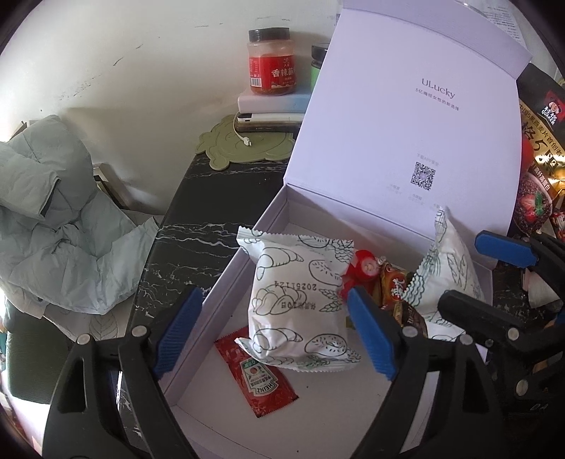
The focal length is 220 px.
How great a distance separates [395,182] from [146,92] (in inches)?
18.66

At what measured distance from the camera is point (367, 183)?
0.161 meters

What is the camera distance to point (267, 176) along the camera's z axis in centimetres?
27.6

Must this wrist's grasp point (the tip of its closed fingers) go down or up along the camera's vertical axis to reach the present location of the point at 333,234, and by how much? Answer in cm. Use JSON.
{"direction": "up", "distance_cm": 2.7}

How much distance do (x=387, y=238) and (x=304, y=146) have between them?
10.9cm

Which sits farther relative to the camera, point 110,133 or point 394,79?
point 110,133

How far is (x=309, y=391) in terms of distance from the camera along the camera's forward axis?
0.136m

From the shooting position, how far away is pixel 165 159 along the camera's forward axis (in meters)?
0.487

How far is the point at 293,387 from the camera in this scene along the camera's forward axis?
139mm

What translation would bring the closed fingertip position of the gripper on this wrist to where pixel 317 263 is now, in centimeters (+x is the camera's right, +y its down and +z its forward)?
(2.6, -1.1, 0.3)

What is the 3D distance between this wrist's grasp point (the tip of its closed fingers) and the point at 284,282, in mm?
10

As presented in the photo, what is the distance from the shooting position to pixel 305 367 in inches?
4.55

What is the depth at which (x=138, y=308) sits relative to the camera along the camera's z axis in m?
0.183

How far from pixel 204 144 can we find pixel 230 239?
192 mm

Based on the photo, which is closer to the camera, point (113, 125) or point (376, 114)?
point (376, 114)

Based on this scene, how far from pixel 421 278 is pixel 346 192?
0.092m

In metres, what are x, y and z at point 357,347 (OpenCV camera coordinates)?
(0.070, 0.103, 0.154)

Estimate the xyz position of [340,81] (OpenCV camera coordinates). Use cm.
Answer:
(5.8, -12.9, 15.7)

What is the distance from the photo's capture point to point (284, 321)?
0.111 metres

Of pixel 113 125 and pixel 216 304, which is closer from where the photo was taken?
pixel 216 304

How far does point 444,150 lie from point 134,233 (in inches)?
25.07

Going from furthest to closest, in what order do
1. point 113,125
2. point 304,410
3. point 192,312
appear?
point 113,125 > point 304,410 > point 192,312

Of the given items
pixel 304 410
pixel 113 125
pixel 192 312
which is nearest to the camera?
pixel 192 312

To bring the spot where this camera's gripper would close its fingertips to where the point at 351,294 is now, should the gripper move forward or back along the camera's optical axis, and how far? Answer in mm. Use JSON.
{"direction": "back", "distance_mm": 22}

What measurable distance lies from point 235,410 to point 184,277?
138 millimetres

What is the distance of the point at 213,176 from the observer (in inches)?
11.15

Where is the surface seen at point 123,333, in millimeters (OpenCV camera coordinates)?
(-393, 275, 404)
